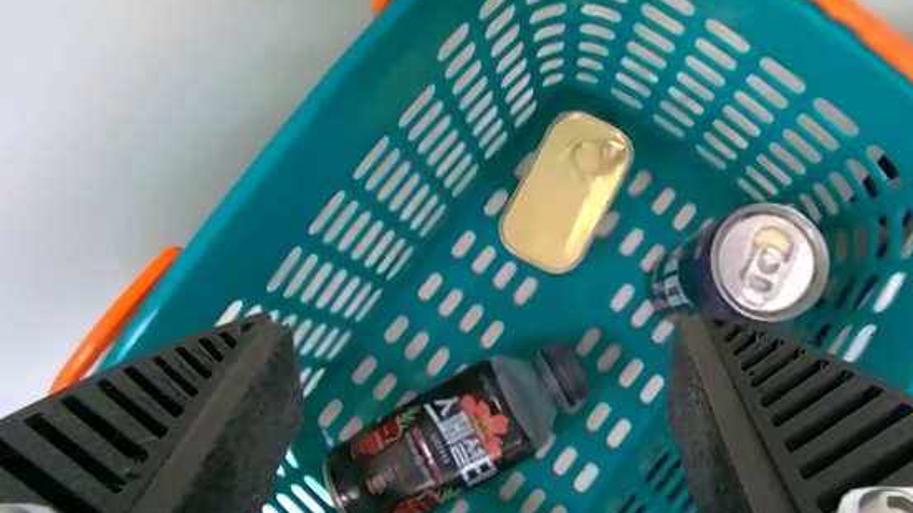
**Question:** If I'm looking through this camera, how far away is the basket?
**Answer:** approximately 24.6 centimeters

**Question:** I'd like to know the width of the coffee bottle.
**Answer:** approximately 6.2 centimeters

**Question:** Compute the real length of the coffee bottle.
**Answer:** approximately 16.1 centimeters

